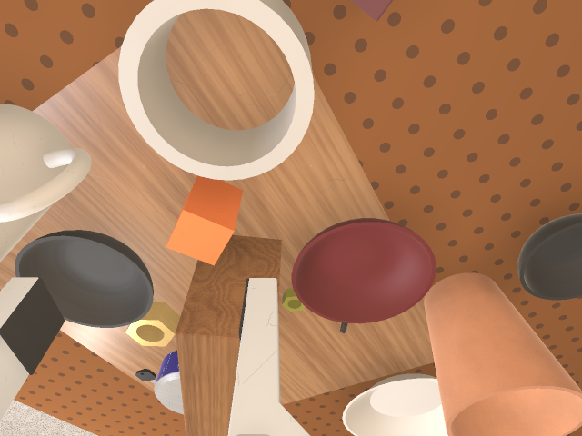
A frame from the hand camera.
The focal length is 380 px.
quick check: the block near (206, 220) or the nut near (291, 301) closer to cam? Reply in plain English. The block.
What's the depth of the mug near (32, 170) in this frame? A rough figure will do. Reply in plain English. Its depth is about 9 in.
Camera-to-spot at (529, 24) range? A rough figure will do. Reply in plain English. Approximately 8 in.
